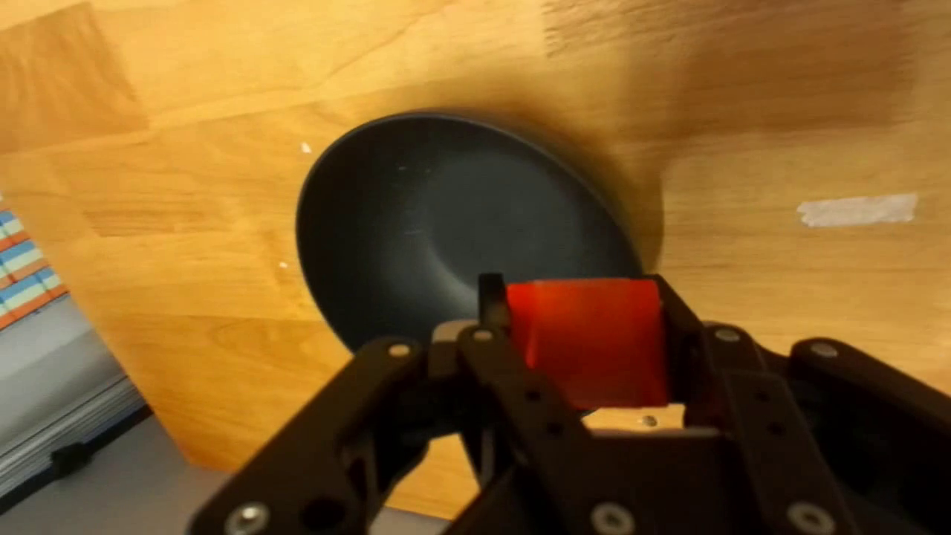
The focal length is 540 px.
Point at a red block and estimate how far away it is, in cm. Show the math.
Location: (591, 342)
Edges: (585, 279), (592, 410)
Apparent size = √((592 - 585)² + (410 - 279)²) = 131 px
Real size ≈ 3.5 cm
Depth = focal length · real size / apparent size = 540 · 3.5 / 131 = 14.4 cm
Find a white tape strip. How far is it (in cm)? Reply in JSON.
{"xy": [858, 212], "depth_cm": 22.9}
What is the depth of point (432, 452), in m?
0.438
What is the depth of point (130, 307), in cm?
48.8
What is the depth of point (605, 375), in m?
0.139
